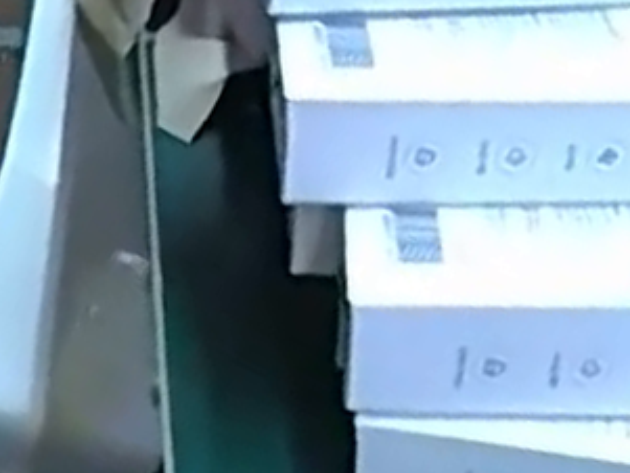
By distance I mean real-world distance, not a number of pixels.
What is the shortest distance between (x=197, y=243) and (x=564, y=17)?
0.171m

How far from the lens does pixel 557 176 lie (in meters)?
0.450

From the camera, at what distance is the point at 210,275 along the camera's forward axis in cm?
56.4

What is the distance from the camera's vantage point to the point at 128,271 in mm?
992

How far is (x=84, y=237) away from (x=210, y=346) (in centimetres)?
48.5

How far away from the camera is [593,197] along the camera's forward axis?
457 mm

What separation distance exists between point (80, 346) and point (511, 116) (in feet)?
2.042

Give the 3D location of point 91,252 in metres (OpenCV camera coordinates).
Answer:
(-0.145, 0.010, 1.008)

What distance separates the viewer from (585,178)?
0.452m

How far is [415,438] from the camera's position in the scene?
43.7cm

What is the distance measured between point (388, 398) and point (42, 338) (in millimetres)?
625

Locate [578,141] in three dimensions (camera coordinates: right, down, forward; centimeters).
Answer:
(7.7, -2.8, 44.4)

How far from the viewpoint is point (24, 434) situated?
3.368 feet

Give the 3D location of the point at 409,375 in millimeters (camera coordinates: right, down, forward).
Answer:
(26, 39, 429)

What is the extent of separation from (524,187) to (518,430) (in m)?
0.071

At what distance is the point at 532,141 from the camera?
443mm

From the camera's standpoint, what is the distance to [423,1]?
471 millimetres

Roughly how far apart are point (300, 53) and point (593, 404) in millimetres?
137

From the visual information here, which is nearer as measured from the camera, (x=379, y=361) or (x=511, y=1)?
(x=379, y=361)
